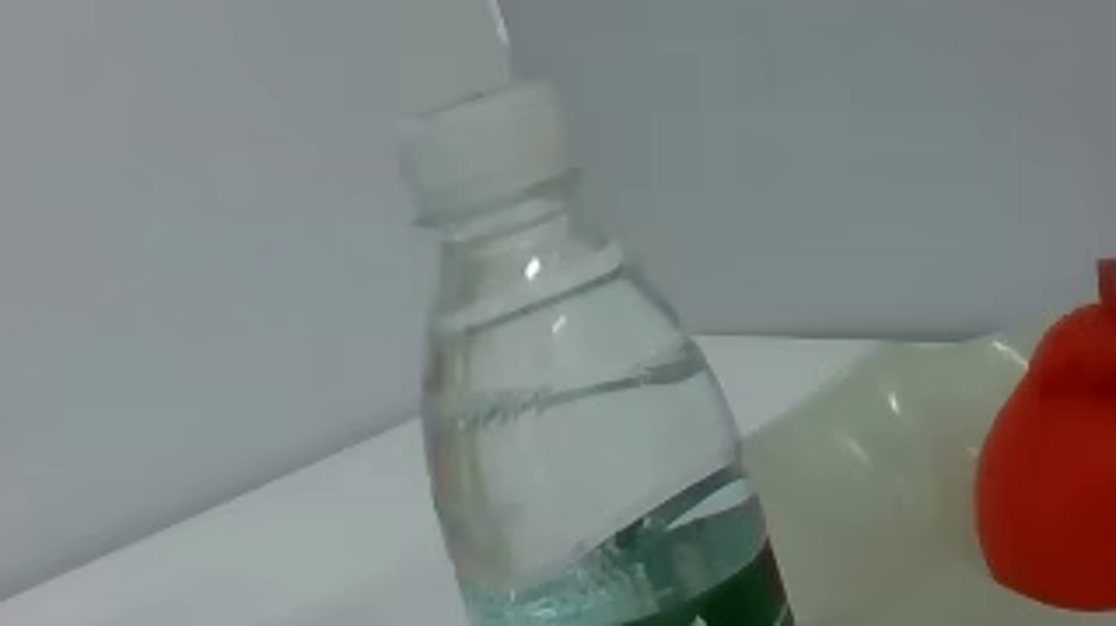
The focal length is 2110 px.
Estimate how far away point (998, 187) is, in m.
0.78
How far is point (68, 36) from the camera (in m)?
0.91
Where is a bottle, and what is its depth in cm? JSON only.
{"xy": [599, 508], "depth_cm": 38.0}
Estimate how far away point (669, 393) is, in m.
0.39
